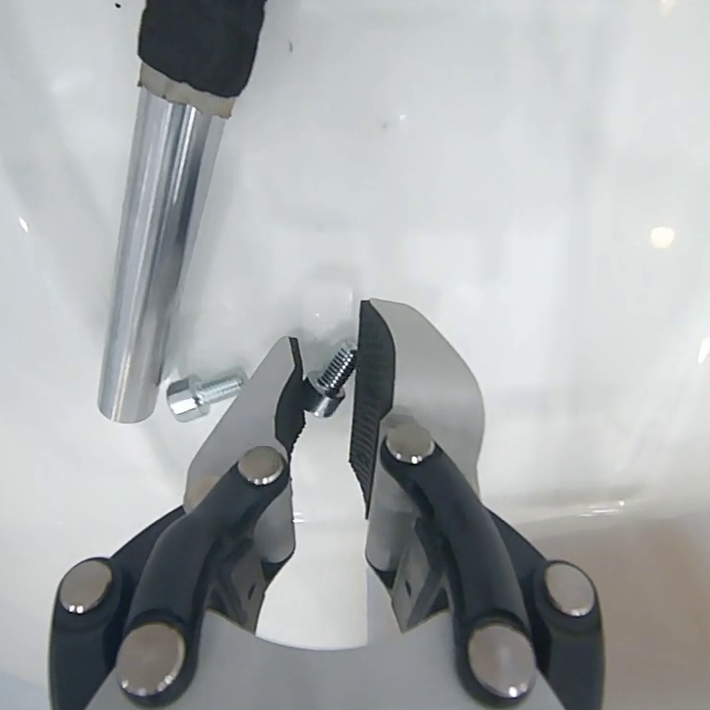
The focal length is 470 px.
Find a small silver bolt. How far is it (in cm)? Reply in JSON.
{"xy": [324, 387], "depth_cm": 13.3}
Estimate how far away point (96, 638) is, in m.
0.063
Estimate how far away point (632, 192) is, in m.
0.107
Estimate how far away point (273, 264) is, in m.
0.122
